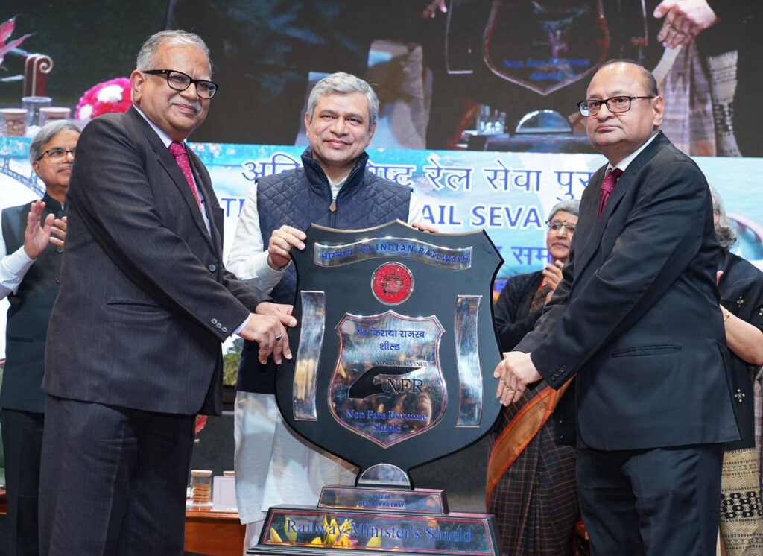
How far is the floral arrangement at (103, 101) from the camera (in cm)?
450.0
